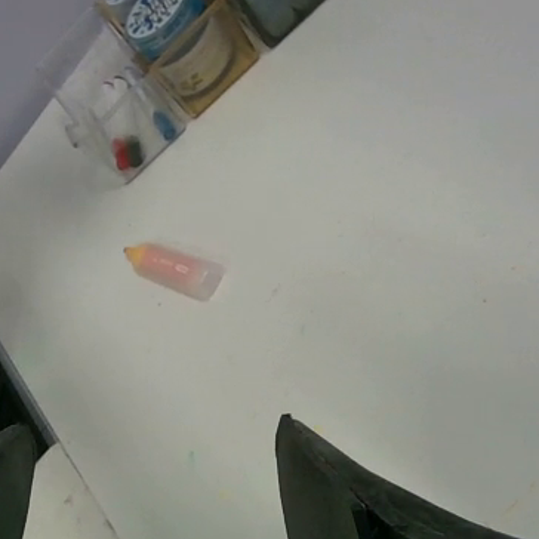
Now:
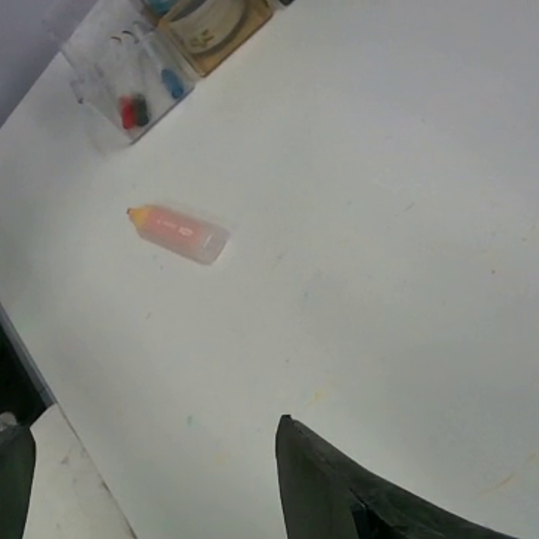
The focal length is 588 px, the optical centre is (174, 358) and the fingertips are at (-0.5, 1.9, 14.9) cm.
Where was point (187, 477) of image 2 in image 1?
[191, 513]
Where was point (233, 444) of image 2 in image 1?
[236, 479]
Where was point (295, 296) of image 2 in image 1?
[292, 329]
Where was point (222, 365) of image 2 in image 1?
[223, 398]
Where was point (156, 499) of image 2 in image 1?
[160, 537]
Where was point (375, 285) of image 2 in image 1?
[372, 314]
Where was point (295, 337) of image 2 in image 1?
[295, 369]
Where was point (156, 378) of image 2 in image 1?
[157, 413]
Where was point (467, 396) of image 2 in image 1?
[471, 421]
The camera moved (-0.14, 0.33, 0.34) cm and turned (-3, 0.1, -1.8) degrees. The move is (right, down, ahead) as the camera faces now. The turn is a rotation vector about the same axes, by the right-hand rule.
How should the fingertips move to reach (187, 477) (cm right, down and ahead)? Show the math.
Match in image 1: (191, 513)
Lens distortion: small
Corrected for the turn = (191, 513) rotated by (3, -0.1, 1.8) degrees = (185, 481)
Disparity in y = 481 - 477 = 4 px, too small to triangulate
Depth ~ 36.2 cm
Right of the camera = (x - centre x) * depth / focal length = (187 - 174) * 36.2 / 588 = 0.8 cm
Down from the camera = (y - centre y) * depth / focal length = (477 - 358) * 36.2 / 588 = 7.3 cm
From the fingertips = (right, down, depth) - fingertips = (0.8, 7.3, 36.2) - (-0.5, 1.9, 14.9) = (1.3, 5.4, 21.3) cm
If I closed now, would that point be between the fingertips? no
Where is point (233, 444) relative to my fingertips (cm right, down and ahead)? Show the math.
Match in image 1: (236, 479)
Lens distortion: small
Corrected for the turn = (236, 479) rotated by (3, -0.1, 1.8) degrees = (231, 449)
Disparity in y = 449 - 444 = 5 px, too small to triangulate
Depth ~ 35.2 cm
Right of the camera = (x - centre x) * depth / focal length = (233 - 174) * 35.2 / 588 = 3.5 cm
Down from the camera = (y - centre y) * depth / focal length = (444 - 358) * 35.2 / 588 = 5.1 cm
From the fingertips = (right, down, depth) - fingertips = (3.5, 5.1, 35.2) - (-0.5, 1.9, 14.9) = (4.0, 3.2, 20.3) cm
If I closed now, would that point be between the fingertips? no
